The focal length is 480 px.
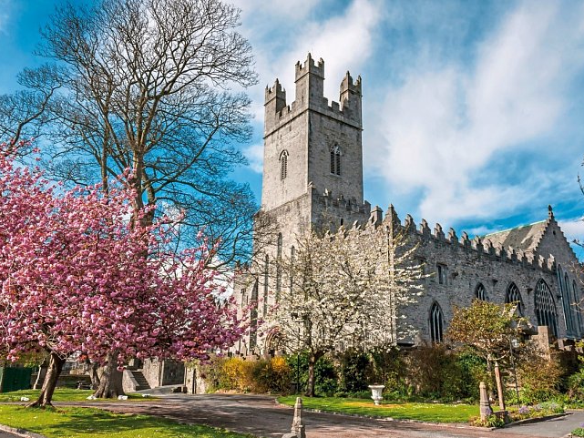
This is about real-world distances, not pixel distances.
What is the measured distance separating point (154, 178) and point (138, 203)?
69.8 inches

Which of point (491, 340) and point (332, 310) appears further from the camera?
point (332, 310)

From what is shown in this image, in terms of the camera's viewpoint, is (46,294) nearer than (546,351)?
Yes

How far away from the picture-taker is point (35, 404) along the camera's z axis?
13.2 metres

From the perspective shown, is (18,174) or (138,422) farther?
(18,174)

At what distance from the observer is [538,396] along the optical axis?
18.2m

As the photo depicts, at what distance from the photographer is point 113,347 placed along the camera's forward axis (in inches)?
427

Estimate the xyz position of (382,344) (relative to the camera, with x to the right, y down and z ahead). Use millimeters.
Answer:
(4098, 5712, 22051)

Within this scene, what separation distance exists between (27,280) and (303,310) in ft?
47.0

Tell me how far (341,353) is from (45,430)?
50.3 feet

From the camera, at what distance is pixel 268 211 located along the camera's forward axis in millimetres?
36648

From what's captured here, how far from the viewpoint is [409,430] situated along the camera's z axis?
37.0 feet

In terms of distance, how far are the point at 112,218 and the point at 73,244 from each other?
1488 mm

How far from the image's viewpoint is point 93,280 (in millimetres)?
11486

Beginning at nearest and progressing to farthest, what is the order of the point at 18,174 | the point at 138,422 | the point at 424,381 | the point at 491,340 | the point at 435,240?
the point at 138,422 → the point at 18,174 → the point at 491,340 → the point at 424,381 → the point at 435,240

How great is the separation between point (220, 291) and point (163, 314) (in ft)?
5.83

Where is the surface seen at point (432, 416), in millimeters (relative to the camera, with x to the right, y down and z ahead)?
(3942, 5555, 13644)

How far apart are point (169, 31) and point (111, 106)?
3.87 meters

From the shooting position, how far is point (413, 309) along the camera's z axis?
94.2 ft

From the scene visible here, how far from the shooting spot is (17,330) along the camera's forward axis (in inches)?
423

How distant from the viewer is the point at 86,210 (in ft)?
41.7

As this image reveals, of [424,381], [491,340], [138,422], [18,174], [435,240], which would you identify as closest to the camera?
[138,422]

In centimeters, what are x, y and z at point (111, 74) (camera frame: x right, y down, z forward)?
(-736, -591, 1976)
